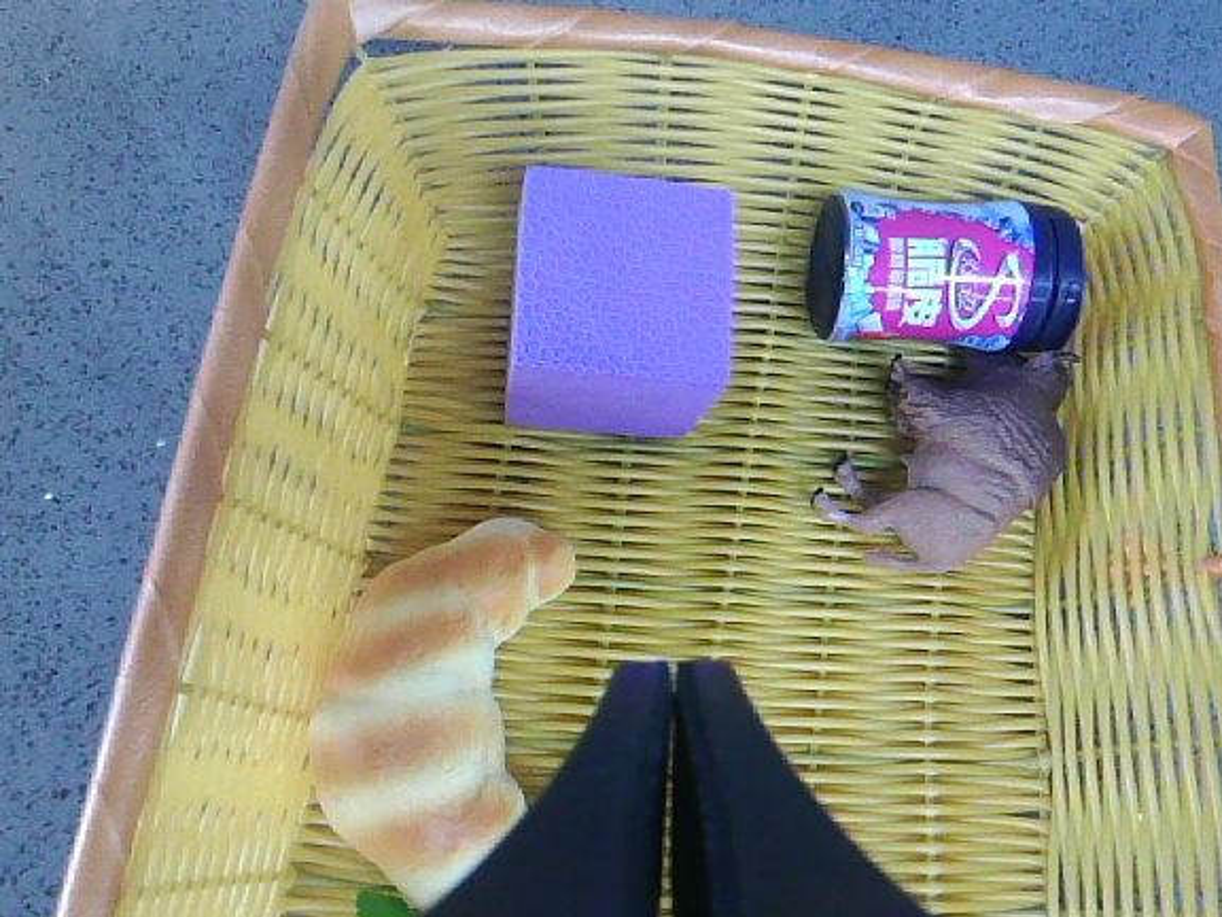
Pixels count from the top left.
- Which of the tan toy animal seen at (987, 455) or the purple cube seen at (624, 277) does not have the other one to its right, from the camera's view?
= the tan toy animal
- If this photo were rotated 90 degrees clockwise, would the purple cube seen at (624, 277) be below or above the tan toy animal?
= above
